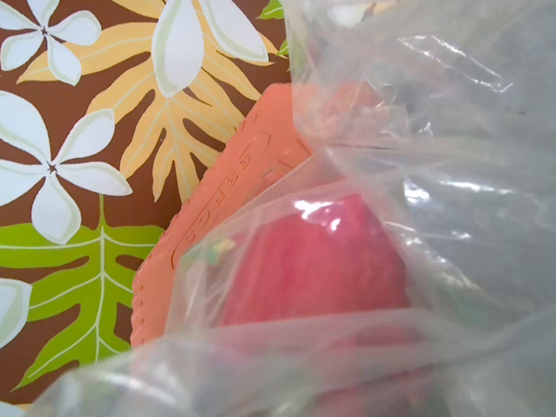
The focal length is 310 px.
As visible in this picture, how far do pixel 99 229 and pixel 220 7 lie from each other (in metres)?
0.305

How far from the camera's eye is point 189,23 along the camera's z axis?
0.395m

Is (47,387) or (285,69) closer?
(47,387)

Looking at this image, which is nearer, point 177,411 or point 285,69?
point 177,411

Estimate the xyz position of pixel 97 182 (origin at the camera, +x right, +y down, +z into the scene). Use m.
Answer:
(-0.202, -0.028, 0.362)

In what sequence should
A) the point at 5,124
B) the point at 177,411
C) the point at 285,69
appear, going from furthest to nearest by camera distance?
1. the point at 285,69
2. the point at 5,124
3. the point at 177,411

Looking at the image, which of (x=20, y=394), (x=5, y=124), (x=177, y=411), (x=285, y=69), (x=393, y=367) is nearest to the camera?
(x=393, y=367)

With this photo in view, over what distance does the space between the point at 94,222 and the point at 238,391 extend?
0.310 m

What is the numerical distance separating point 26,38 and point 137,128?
12.0 cm

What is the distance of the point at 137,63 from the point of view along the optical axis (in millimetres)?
369

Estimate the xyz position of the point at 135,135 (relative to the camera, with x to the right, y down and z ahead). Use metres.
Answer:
(-0.167, -0.081, 0.377)

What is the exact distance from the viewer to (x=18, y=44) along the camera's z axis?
1.028 ft

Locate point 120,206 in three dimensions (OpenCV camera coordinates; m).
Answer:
(-0.184, -0.003, 0.377)

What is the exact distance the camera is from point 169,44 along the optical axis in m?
0.386

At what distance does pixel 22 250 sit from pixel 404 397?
0.377 metres

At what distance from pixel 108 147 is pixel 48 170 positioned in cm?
6.1

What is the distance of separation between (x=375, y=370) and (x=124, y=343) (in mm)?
368

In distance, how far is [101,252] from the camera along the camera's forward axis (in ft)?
1.218

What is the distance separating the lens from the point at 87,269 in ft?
1.199

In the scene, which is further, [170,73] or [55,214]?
[170,73]

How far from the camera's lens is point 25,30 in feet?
1.033

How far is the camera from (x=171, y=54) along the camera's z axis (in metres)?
0.387

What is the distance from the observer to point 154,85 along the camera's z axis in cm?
38.1
